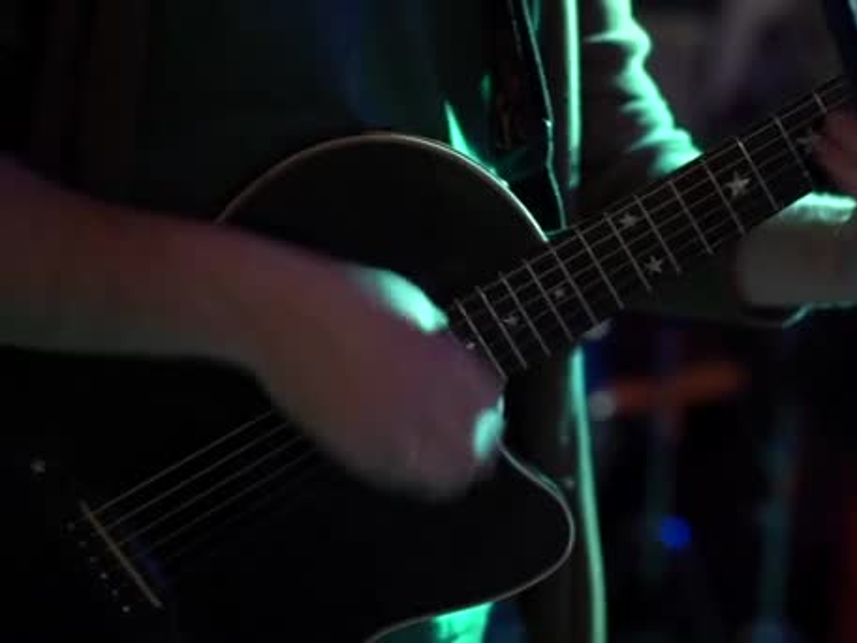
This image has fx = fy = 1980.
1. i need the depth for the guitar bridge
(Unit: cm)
The guitar bridge sits 118 centimeters from the camera.
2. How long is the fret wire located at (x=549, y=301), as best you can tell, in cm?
The estimate for the length of the fret wire located at (x=549, y=301) is 6 centimeters.
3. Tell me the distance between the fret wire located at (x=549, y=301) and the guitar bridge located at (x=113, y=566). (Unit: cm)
The distance of the fret wire located at (x=549, y=301) from the guitar bridge located at (x=113, y=566) is about 32 centimeters.
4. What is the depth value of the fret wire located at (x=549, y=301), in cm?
The fret wire located at (x=549, y=301) appears at a camera distance of 126 centimeters.
